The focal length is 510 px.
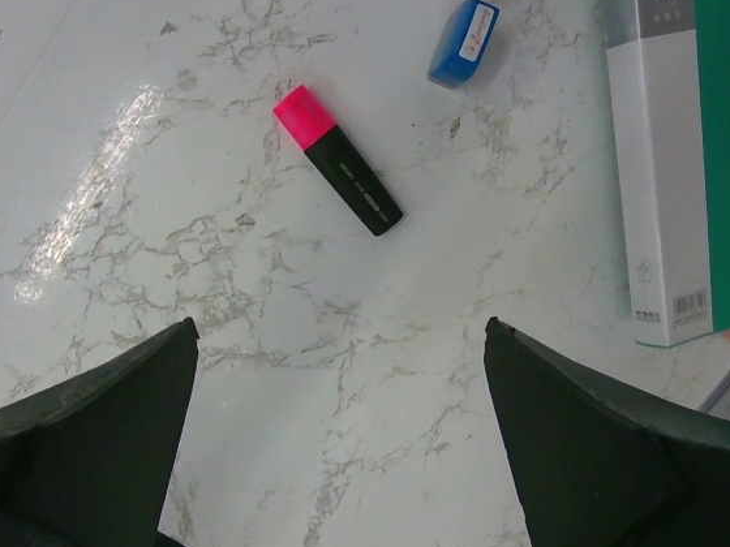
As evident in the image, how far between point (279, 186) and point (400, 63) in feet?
0.37

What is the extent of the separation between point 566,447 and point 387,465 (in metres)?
0.30

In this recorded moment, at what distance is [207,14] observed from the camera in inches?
12.15

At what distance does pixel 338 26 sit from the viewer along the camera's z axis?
31.7 centimetres

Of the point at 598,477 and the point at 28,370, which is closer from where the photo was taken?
the point at 598,477

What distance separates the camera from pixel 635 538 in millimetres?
75

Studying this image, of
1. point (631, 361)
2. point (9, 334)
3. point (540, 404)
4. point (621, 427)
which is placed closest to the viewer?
point (621, 427)

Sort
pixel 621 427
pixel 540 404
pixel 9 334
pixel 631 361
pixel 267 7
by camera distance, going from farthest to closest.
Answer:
pixel 631 361
pixel 9 334
pixel 267 7
pixel 540 404
pixel 621 427

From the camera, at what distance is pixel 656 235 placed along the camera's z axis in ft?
1.03

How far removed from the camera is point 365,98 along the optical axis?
1.074 ft

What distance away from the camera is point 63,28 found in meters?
0.30

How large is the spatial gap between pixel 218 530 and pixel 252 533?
0.082ft

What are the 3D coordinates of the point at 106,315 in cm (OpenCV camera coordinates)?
(-17.5, 2.9, 33.7)

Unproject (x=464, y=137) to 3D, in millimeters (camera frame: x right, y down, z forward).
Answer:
(66, -90, 338)

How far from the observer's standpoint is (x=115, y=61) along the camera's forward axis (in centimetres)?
30.8

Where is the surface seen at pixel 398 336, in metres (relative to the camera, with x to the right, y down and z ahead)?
(0.023, 0.044, 0.360)

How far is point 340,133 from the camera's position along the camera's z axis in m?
0.32

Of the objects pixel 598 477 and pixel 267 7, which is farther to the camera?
pixel 267 7

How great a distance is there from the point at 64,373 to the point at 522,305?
0.32 metres

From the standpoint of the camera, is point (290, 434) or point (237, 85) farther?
point (290, 434)

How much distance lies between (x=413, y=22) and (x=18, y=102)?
0.25 metres

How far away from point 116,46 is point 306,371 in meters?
0.24

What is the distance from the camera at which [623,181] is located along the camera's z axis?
0.32 meters
